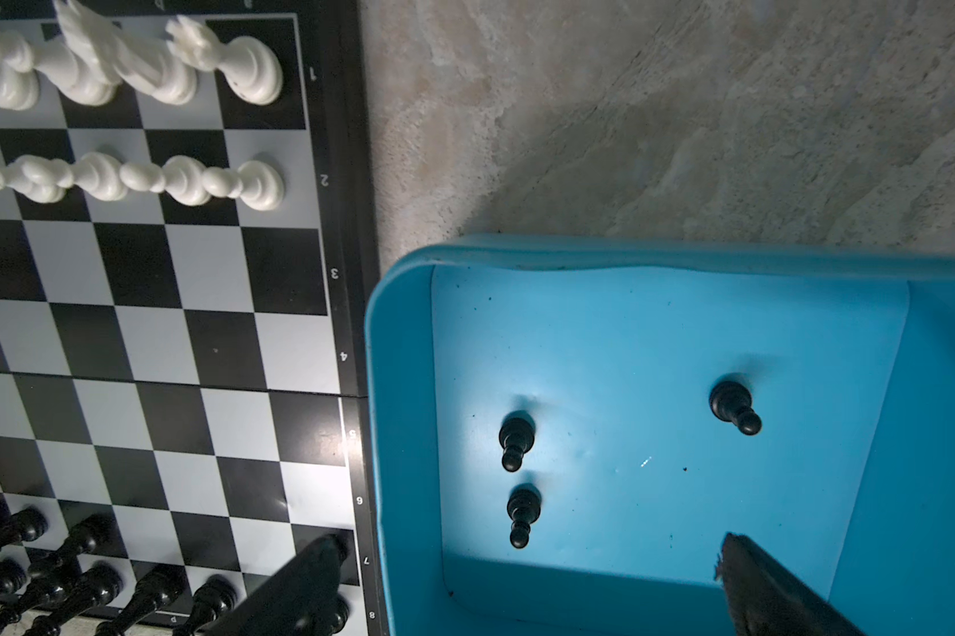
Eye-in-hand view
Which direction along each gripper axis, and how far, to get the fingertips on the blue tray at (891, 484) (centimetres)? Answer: It's 14.1 cm right, 2.7 cm down and 4.6 cm forward in the gripper's frame.
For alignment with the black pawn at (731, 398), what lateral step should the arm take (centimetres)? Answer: 8.2 cm right, approximately.
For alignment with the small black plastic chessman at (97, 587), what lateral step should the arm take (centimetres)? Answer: 21.9 cm left, approximately.
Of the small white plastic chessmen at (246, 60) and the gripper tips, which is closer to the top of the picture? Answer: The small white plastic chessmen at (246, 60) is closer to the top edge than the gripper tips.
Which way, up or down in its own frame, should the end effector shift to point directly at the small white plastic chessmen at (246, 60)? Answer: It's up.
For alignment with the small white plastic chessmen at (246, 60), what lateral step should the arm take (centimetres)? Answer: 8.7 cm left, approximately.
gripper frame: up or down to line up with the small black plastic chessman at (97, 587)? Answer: Move down.
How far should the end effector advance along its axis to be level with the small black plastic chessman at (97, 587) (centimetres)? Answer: About 6.4 cm, forward only.
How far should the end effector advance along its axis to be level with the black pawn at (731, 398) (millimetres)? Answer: 63 mm from the fingertips.
